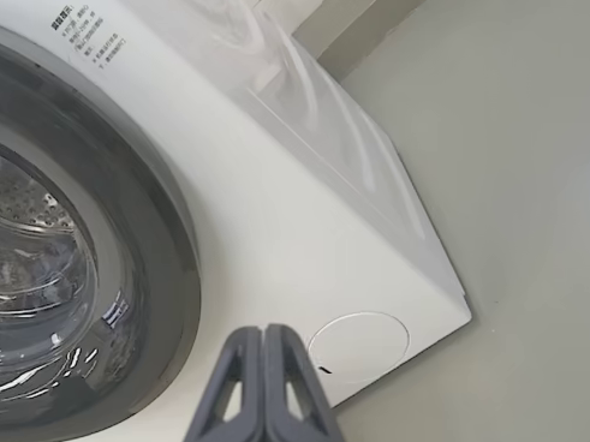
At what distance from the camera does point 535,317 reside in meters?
0.563

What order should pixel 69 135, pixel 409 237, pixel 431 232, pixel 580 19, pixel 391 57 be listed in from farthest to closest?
pixel 391 57 → pixel 580 19 → pixel 431 232 → pixel 409 237 → pixel 69 135

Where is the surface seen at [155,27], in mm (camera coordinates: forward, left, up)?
(396, 95, 132)

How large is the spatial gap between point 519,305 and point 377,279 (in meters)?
0.151

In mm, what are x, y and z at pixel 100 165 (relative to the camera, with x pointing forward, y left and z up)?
(400, 136, 39)

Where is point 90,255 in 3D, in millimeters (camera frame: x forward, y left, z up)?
(484, 173, -29)

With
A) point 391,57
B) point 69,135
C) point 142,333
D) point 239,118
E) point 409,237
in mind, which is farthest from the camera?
point 391,57

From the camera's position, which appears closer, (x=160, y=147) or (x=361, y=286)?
(x=160, y=147)

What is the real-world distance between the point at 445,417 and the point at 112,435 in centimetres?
36.0

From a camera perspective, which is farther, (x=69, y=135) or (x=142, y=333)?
(x=142, y=333)

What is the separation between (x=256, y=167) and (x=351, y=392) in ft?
1.007

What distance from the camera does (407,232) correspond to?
57.7 centimetres

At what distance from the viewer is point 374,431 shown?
0.613m

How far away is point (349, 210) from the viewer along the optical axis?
0.492 metres

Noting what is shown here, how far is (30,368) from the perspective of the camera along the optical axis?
566 mm

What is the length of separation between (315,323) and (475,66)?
50.6 cm

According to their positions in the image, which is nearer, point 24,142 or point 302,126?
point 24,142

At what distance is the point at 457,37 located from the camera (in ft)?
3.143

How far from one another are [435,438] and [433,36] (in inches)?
27.33

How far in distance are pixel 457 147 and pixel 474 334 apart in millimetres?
293

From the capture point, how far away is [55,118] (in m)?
0.376

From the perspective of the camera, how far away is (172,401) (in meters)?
0.616

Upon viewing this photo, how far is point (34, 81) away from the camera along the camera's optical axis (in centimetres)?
36.3
